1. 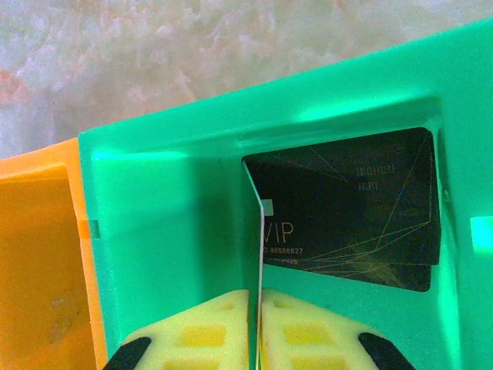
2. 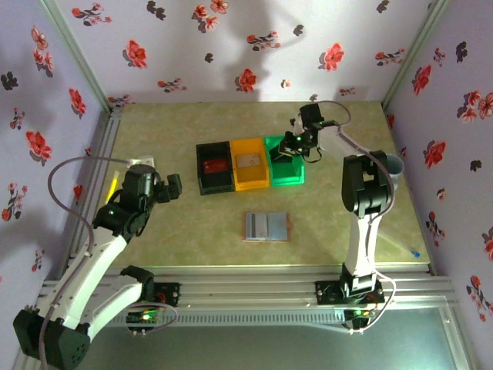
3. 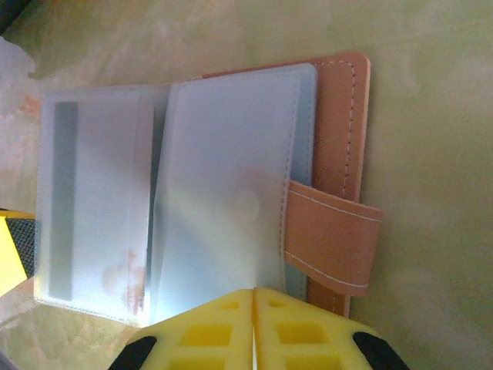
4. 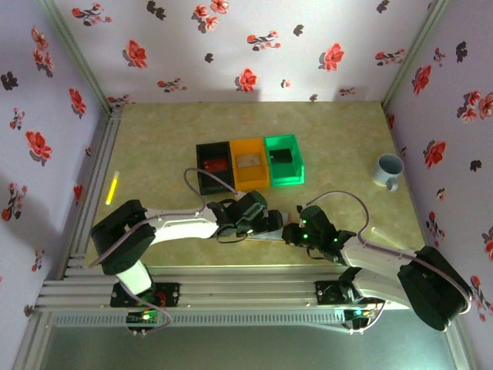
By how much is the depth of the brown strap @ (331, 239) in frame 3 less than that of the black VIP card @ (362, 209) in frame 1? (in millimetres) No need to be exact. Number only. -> 55
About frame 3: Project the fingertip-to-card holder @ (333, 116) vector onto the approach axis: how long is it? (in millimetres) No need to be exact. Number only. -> 12
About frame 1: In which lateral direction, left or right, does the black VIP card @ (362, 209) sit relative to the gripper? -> right
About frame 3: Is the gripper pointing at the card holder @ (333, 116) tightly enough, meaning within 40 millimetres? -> no
